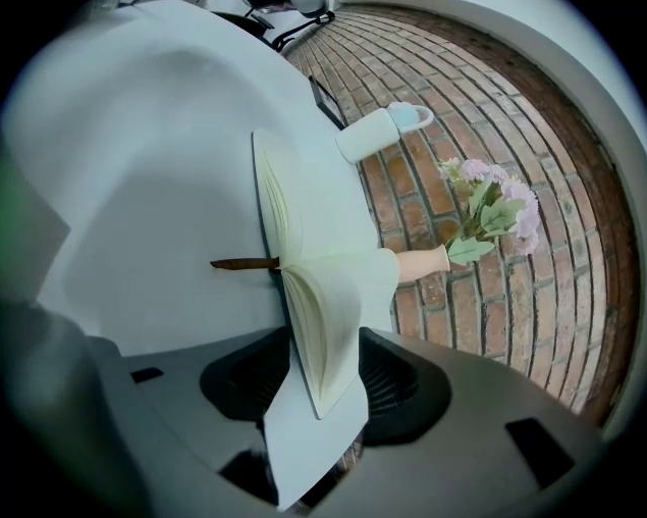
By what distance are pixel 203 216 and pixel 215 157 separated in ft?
0.170

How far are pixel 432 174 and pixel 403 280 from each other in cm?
24.0

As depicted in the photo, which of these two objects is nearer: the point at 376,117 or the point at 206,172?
the point at 206,172

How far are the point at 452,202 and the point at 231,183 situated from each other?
36.5cm

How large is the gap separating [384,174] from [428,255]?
226 millimetres

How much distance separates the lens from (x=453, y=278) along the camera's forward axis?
0.247m

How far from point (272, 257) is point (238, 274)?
0.104 ft

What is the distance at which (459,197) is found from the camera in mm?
236

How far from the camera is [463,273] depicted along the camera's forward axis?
9.31 inches

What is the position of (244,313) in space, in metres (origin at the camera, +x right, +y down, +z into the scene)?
(-0.050, 0.035, 0.089)

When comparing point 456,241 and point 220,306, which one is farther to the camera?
point 456,241

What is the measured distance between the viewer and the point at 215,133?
9.0cm

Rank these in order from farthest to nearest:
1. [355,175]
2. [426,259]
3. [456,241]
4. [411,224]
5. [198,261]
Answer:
[355,175] → [411,224] → [426,259] → [456,241] → [198,261]

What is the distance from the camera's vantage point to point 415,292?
0.962ft

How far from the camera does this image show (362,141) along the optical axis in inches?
10.79

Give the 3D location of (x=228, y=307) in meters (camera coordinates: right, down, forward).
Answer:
(-0.057, 0.029, 0.082)

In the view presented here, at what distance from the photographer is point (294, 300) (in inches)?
4.12

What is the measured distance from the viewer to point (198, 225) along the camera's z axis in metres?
0.076

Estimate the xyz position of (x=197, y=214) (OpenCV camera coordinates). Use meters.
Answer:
(-0.077, -0.027, 0.076)

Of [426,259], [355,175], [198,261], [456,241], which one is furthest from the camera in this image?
[355,175]

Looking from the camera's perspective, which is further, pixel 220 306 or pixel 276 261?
pixel 276 261

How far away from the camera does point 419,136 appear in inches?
10.78

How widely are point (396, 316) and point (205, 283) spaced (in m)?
0.351
